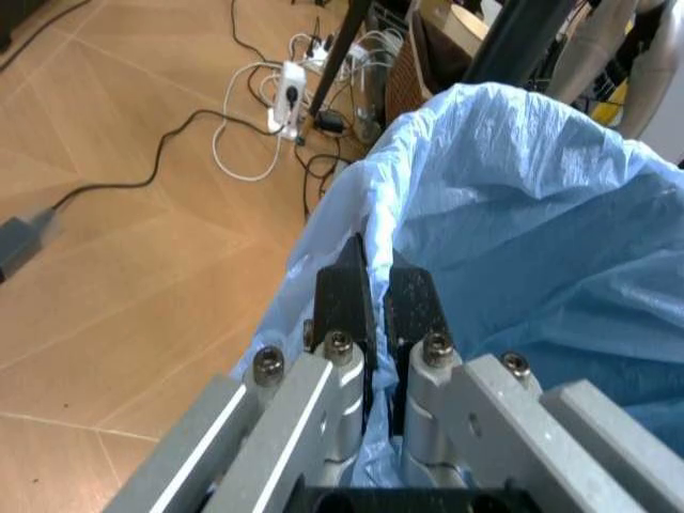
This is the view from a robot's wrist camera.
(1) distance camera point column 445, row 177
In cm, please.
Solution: That's 19.1 centimetres.
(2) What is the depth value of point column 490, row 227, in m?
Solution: The camera is 0.218 metres from point column 490, row 227.
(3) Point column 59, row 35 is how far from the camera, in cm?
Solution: Estimated at 94.3 centimetres.
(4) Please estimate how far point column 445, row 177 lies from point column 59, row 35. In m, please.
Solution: Looks like 1.204 metres.
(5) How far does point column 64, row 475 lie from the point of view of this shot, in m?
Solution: 0.506 metres or so.
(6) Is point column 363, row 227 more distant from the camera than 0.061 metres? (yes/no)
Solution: Yes.
